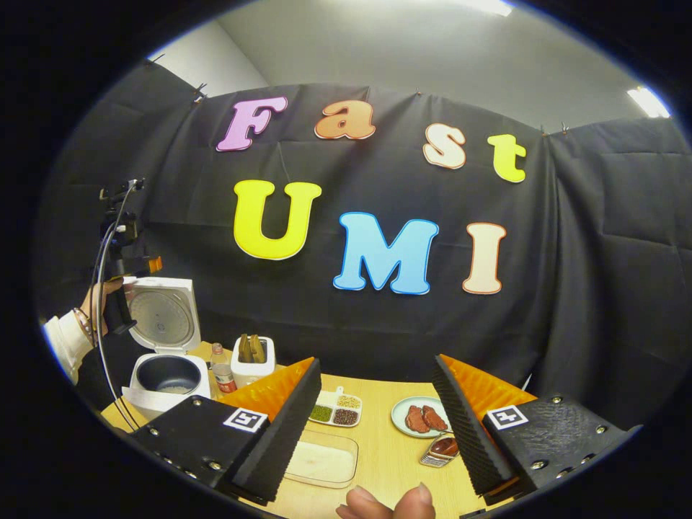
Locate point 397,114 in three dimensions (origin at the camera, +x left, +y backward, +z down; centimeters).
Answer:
(-18.4, -75.1, -66.6)

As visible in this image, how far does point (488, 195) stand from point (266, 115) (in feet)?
3.19

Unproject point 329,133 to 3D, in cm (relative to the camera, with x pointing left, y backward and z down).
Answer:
(7.6, -75.0, -53.1)

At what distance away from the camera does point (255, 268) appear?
804 millimetres

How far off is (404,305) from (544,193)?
874mm

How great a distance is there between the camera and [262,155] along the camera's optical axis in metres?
0.75

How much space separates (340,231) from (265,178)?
1.172 ft

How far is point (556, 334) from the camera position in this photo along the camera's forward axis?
1.781ft

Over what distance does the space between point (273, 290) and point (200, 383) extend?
1.547ft

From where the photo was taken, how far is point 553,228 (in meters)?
0.69

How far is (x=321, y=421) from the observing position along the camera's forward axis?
48.9cm

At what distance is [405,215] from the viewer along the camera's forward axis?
0.78m

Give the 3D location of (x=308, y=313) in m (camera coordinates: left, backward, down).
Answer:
(0.141, -0.818, 0.220)

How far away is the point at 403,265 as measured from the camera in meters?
0.79

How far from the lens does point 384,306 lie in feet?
2.64

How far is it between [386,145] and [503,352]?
3.547ft

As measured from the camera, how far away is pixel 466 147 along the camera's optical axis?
0.76 metres

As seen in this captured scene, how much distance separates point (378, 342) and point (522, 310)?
61.8 centimetres
